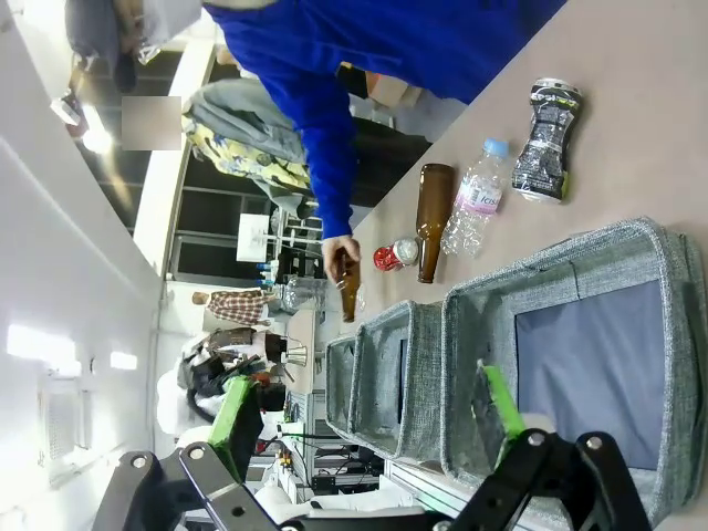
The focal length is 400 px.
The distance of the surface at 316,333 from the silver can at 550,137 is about 190cm.
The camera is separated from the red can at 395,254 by 75cm.
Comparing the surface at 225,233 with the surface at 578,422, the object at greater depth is the surface at 225,233.
